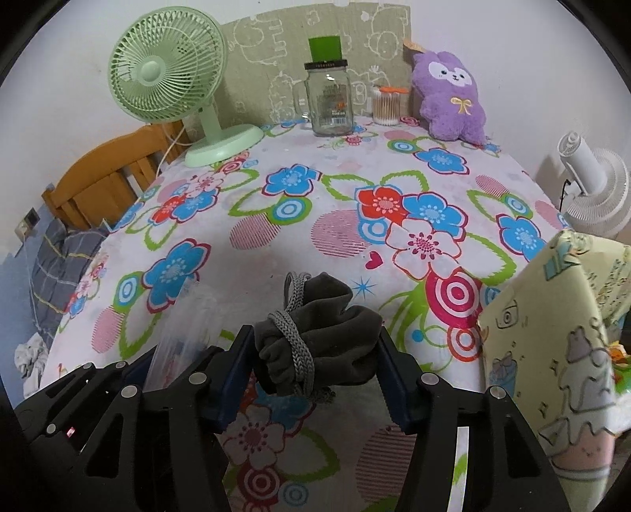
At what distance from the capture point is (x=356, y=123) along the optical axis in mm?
419

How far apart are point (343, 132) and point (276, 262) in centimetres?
29.4

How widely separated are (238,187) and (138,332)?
220mm

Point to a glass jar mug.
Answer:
(329, 102)

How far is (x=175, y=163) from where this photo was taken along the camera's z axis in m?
0.443

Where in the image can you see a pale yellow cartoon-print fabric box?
[552, 335]

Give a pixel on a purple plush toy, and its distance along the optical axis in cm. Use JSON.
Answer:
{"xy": [449, 102], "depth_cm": 29.5}

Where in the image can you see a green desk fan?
(169, 78)

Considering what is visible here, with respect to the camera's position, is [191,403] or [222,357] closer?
[191,403]

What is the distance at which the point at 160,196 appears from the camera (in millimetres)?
343

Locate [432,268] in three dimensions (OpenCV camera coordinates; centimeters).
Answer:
(9.6, -0.1, 17.9)

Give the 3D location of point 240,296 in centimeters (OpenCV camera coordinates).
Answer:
(-5.9, 2.1, 18.8)

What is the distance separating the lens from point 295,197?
265mm

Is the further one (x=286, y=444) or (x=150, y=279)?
(x=150, y=279)

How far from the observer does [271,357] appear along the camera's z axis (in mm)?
91

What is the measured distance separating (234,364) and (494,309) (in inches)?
5.47

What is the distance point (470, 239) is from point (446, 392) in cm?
17.8

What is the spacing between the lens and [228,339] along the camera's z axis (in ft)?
0.542

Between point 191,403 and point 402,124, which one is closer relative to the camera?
point 191,403

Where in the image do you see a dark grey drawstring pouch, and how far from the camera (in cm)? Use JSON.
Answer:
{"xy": [335, 335], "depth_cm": 9.6}

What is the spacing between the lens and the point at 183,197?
31.8 cm

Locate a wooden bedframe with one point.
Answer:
(106, 177)

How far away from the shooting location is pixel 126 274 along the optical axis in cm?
23.0
